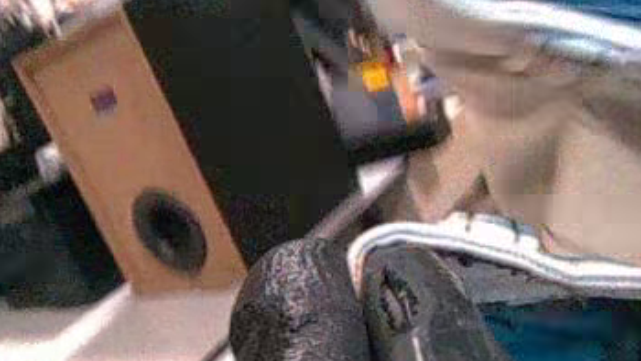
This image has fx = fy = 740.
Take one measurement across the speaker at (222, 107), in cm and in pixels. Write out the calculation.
Actual size ≈ 33.3 cm
Edge pixels: (69, 165), (314, 73)
Size in pixels = sqrt((314 - 69)^2 + (165 - 73)^2) = 262 px
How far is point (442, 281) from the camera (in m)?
0.081
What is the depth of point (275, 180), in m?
0.901
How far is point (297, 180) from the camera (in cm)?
92.7
